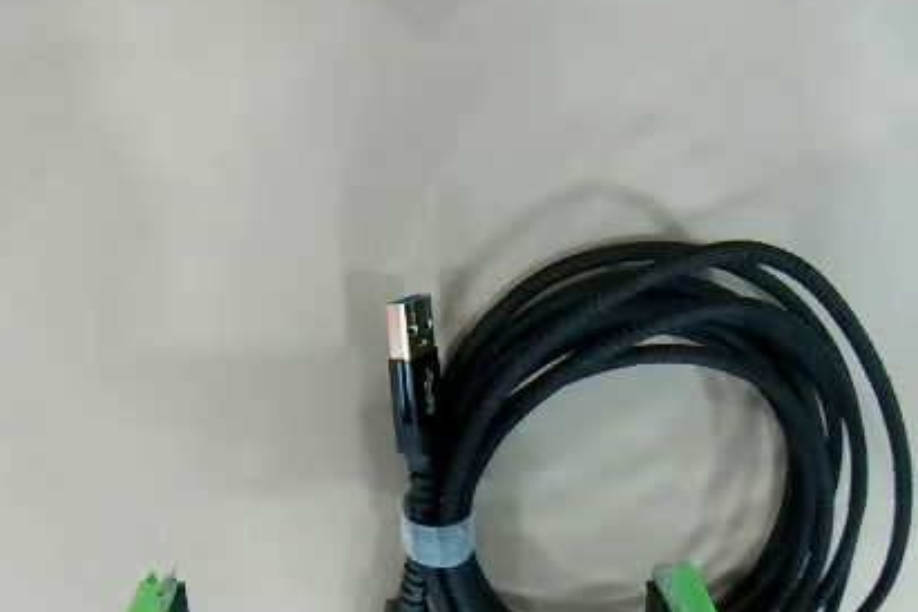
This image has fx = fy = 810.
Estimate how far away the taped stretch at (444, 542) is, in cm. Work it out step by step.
True size ≈ 1.6 cm
Edges: (402, 541), (474, 543)
Apparent size = √((474 - 402)² + (543 - 541)²) = 72 px
Depth = focal length × true size / apparent size = 810 × 1.6 / 72 = 18.0 cm
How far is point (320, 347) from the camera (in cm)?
18.6
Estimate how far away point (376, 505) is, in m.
0.20
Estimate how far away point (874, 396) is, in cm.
19.9
